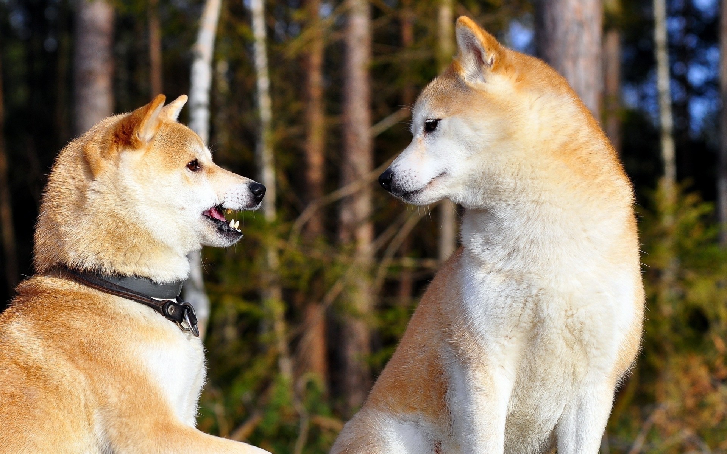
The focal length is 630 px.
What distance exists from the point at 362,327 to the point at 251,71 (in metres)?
3.96

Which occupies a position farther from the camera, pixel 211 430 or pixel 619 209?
pixel 211 430

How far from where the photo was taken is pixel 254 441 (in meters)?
7.00

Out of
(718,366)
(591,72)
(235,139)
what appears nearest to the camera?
(591,72)

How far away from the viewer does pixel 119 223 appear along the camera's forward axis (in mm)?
2857

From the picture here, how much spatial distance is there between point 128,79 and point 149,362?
12791mm

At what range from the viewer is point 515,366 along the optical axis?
2.67 meters

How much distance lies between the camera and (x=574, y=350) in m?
2.61

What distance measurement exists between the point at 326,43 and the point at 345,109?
1084mm

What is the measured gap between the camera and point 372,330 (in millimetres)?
9758

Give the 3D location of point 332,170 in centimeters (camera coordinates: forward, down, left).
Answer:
(1256, -113, 62)

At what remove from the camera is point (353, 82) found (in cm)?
905

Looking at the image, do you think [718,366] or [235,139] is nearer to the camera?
[718,366]

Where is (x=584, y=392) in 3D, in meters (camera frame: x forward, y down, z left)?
(2.65, 0.70, -0.93)

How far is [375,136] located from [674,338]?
5447 millimetres

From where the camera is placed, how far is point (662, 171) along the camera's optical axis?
16.2m

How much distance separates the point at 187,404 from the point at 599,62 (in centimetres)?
429

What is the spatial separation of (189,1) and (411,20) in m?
3.64

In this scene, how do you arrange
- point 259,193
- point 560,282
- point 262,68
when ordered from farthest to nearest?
point 262,68 → point 259,193 → point 560,282

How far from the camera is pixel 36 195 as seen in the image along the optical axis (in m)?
12.5

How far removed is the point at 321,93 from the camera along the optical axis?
10148mm

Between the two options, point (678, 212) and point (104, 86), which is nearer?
point (678, 212)

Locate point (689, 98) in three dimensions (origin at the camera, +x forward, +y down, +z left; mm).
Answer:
(18344, -3772, -9532)
